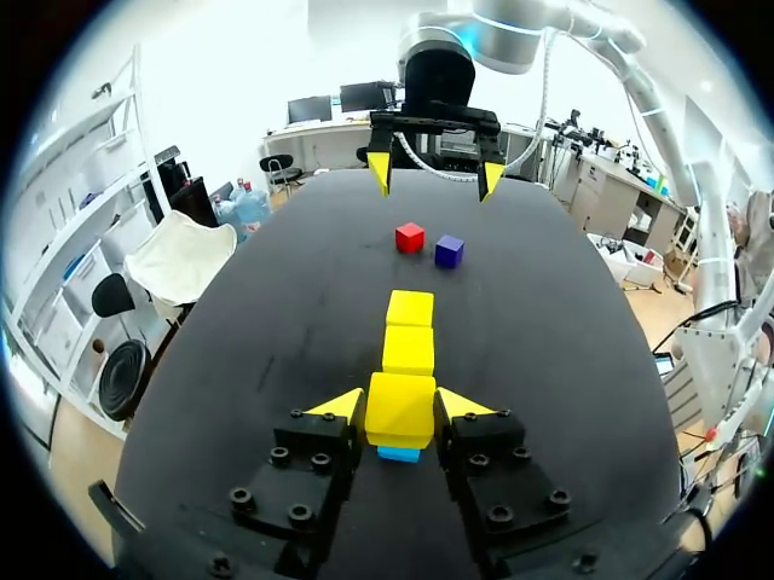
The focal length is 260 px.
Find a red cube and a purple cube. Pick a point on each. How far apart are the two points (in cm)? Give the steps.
Red cube: at (409, 236), depth ≈ 35.4 cm
Purple cube: at (450, 247), depth ≈ 33.1 cm
Gap across the image ≈ 5.7 cm
Depth gap = 35.4 - 33.1 = 2.3 cm
Straight-line distance = √(gap across the image² + depth gap²) = √(5.7² + 2.3²) = 6.1 cm
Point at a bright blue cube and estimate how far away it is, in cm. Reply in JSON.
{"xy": [409, 456], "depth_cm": 15.8}
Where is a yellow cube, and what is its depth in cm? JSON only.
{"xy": [399, 411], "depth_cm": 10.5}
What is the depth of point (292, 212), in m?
0.50
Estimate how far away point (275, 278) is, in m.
0.34
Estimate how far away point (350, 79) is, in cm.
211.7
